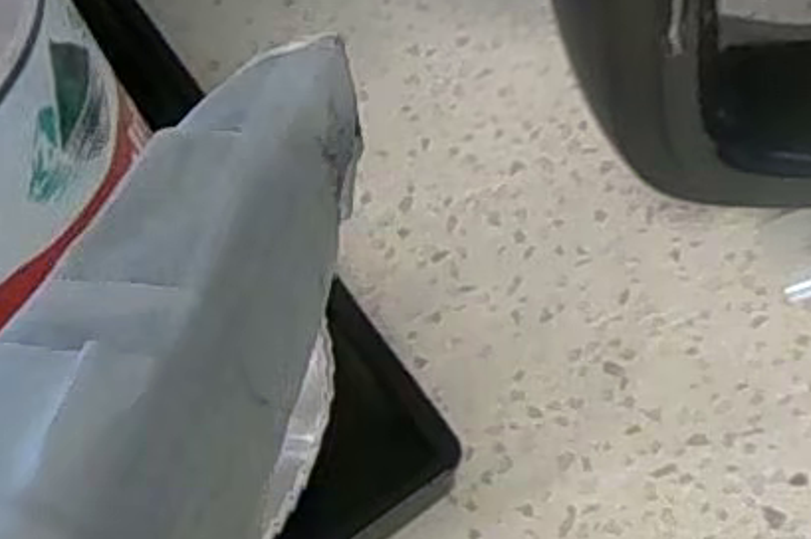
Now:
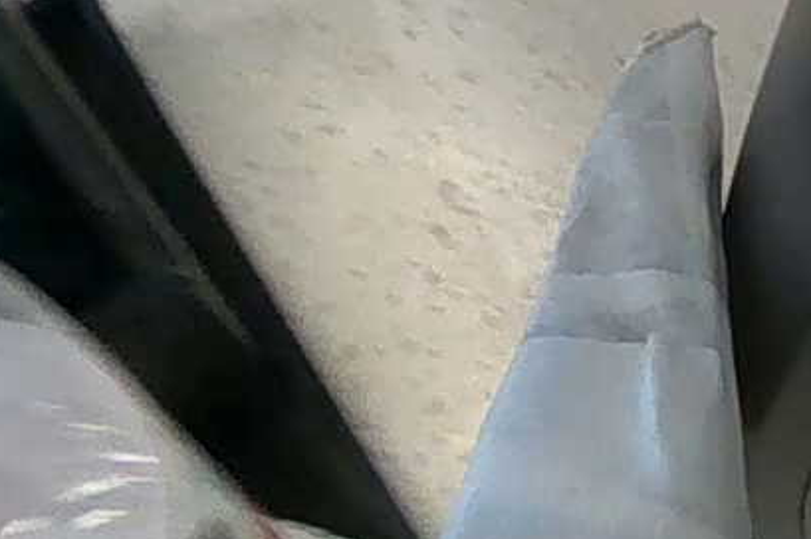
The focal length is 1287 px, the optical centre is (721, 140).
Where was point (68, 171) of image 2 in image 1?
out of view
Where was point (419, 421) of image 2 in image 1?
hidden
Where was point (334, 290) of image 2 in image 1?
[197, 15]
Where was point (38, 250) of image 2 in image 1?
out of view
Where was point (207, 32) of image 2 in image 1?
out of view
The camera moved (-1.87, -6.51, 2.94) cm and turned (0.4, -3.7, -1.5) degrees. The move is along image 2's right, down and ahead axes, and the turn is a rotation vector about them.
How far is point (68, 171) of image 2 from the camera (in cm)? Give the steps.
Match in image 1: out of view, so can't triangulate
Estimated depth ≈ 22.5 cm
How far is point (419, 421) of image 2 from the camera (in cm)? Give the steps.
Match in image 1: hidden, so can't triangulate
Estimated depth ≈ 27.3 cm
